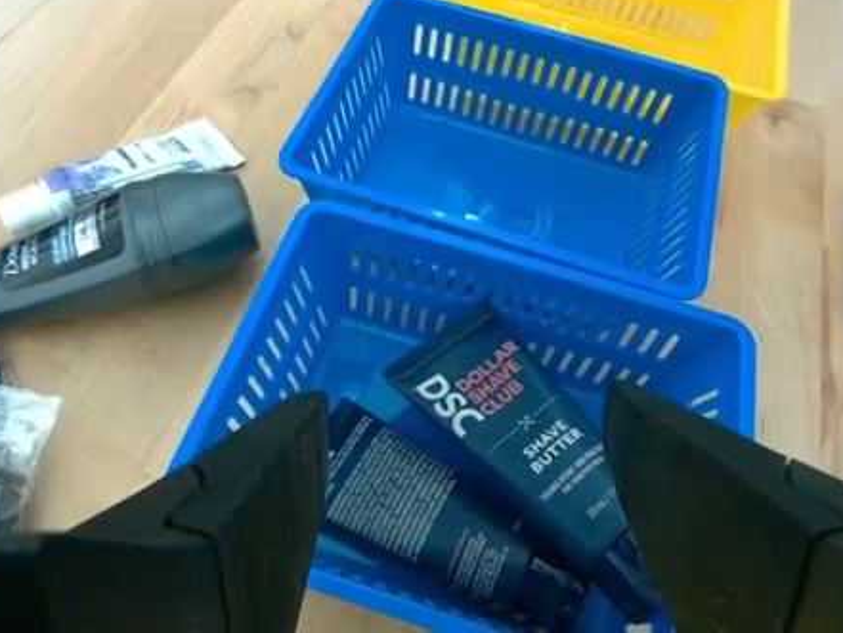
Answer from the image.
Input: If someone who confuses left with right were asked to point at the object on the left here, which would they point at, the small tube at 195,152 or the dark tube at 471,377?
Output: the dark tube
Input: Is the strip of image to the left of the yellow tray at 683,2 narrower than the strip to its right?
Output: no
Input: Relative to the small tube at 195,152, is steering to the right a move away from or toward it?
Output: away from
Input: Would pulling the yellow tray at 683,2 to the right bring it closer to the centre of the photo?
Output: no
